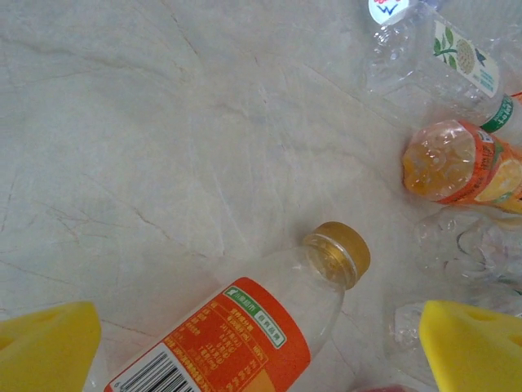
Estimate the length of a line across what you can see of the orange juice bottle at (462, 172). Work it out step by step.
Actual size ≈ 5.8 cm
Opposite edges: (459, 204), (469, 124)
Apparent size = √((469 - 459)² + (204 - 124)²) = 81 px
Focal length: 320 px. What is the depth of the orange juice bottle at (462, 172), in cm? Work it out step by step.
Distance from the camera = focal length × actual size / apparent size = 320 × 5.8 / 81 = 22.9 cm
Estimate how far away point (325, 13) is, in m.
0.240
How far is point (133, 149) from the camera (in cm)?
17.0
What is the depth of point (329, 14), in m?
0.241
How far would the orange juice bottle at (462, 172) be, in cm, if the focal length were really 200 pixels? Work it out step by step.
Distance from the camera = focal length × actual size / apparent size = 200 × 5.8 / 81 = 14.3 cm
